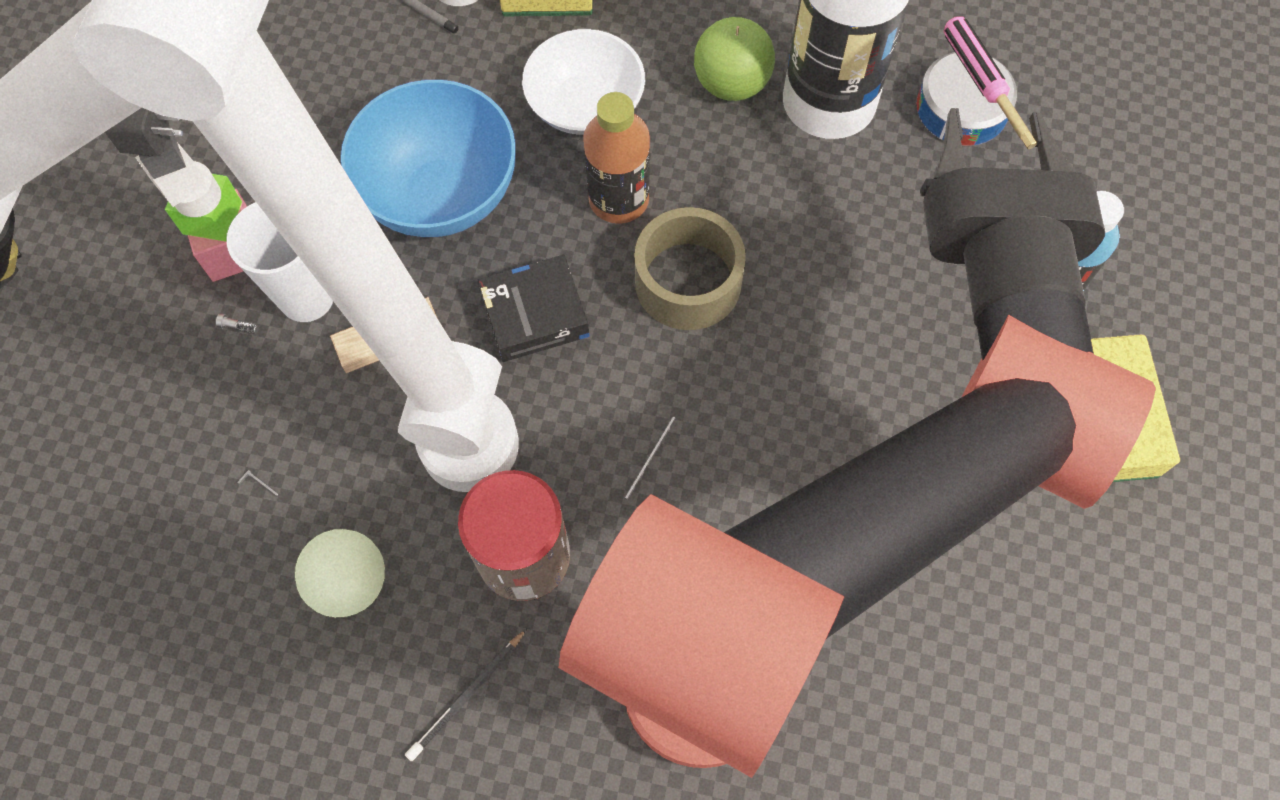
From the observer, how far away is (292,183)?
0.577 meters

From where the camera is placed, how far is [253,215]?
0.942m

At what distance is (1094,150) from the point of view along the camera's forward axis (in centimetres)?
107.7

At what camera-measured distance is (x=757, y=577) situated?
507mm

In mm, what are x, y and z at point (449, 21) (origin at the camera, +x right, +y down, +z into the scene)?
(-182, -363, 1125)

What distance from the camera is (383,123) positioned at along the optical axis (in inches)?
41.27

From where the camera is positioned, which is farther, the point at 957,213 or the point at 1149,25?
the point at 1149,25

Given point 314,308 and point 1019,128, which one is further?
point 314,308

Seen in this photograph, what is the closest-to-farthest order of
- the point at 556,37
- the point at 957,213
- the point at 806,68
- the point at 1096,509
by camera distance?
1. the point at 957,213
2. the point at 1096,509
3. the point at 806,68
4. the point at 556,37

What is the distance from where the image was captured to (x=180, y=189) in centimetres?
92.1

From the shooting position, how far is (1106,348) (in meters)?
0.958

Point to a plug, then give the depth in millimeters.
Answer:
(142,133), 848 millimeters

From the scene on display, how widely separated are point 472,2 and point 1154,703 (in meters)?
0.866

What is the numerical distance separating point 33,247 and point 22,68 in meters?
0.546

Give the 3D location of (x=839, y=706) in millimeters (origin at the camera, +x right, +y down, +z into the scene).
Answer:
(152, 233, 893)

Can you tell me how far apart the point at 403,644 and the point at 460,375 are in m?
0.234

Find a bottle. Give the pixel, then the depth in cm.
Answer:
[617,160], 96.2 cm

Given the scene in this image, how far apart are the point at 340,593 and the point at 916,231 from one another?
22.84 inches

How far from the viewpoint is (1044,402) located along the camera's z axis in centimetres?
69.8
